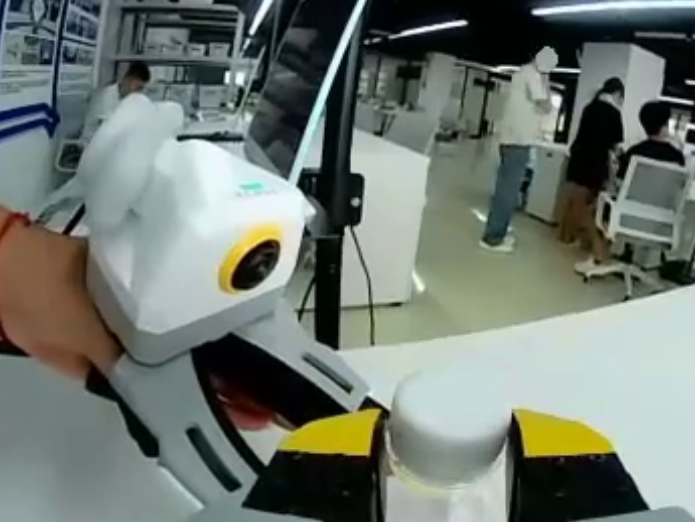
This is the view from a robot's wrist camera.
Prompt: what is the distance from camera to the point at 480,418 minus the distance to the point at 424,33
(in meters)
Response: around -4.71 meters

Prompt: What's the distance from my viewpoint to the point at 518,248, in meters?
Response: around 3.09 meters

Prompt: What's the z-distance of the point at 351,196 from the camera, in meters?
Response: around 0.49 meters

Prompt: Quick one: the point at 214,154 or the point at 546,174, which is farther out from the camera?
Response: the point at 546,174

